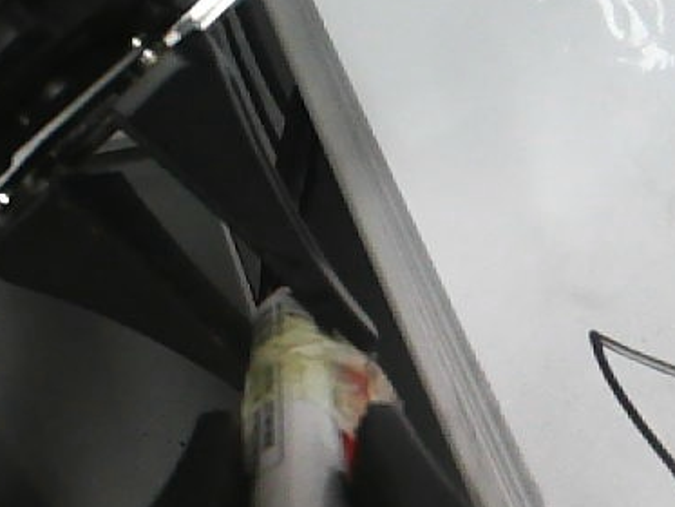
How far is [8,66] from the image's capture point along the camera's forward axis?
15.5 centimetres

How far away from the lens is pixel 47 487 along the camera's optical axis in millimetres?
1123

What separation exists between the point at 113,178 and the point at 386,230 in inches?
5.80

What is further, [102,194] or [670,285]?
[670,285]

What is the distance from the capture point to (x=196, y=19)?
6.35 inches

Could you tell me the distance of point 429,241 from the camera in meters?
0.304

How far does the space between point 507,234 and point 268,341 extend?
155 mm

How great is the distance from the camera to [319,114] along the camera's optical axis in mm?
342

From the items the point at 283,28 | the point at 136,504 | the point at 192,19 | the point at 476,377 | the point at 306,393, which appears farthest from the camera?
the point at 136,504

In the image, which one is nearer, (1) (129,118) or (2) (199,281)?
(1) (129,118)

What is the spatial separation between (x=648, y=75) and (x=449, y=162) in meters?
0.069

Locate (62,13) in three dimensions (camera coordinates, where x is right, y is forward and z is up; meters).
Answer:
(-0.049, 0.156, 0.043)

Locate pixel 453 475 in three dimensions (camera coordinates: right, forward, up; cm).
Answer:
(3.6, 28.4, -7.0)

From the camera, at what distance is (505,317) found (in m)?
0.282

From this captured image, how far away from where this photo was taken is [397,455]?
99 millimetres

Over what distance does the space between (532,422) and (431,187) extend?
0.086 meters

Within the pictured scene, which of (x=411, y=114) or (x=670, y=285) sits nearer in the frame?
(x=670, y=285)

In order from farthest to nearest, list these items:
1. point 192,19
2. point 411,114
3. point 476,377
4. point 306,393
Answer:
1. point 411,114
2. point 476,377
3. point 192,19
4. point 306,393

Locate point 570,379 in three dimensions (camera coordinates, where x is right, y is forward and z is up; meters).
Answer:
(0.069, 0.267, -0.037)

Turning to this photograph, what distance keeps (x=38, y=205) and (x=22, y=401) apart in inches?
42.60

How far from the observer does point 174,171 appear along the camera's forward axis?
16.7 cm

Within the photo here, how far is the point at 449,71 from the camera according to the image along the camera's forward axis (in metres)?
0.309
